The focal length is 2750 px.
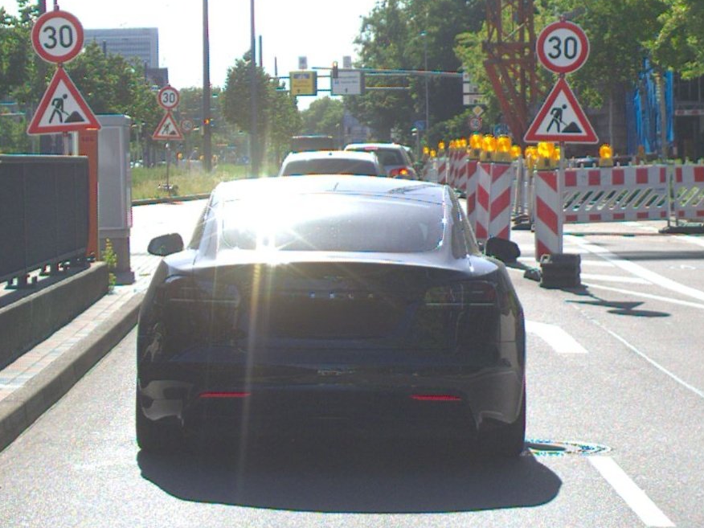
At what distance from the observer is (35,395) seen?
15.9m

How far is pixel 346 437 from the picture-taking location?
43.6 feet

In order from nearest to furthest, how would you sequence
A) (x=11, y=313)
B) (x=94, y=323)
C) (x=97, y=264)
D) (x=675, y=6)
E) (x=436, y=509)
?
1. (x=436, y=509)
2. (x=11, y=313)
3. (x=94, y=323)
4. (x=97, y=264)
5. (x=675, y=6)

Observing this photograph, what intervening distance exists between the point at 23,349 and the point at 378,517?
6063 mm

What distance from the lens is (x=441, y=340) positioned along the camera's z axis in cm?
1304

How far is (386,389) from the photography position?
12.8m

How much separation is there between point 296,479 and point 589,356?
8.48 metres

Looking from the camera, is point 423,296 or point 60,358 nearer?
point 423,296

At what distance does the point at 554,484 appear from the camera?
13.3 metres

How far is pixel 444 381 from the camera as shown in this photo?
1297 cm

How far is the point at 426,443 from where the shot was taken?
13026 millimetres

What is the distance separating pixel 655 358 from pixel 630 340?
1.72m

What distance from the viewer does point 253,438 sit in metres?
13.1

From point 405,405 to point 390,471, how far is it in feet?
2.84

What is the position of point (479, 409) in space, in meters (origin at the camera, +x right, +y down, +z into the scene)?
(0.60, 0.68, 12.98)

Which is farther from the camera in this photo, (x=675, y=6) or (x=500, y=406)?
(x=675, y=6)

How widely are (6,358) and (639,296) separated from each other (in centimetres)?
1335

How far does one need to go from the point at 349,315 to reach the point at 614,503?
5.08ft

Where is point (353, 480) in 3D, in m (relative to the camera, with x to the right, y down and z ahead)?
(0.01, 1.04, 13.43)

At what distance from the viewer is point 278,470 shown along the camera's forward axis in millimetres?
13699

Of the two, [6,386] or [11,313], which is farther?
[11,313]

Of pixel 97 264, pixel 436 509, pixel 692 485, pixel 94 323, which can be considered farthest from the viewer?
pixel 97 264

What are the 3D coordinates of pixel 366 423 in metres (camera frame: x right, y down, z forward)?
(0.07, 0.74, 12.96)
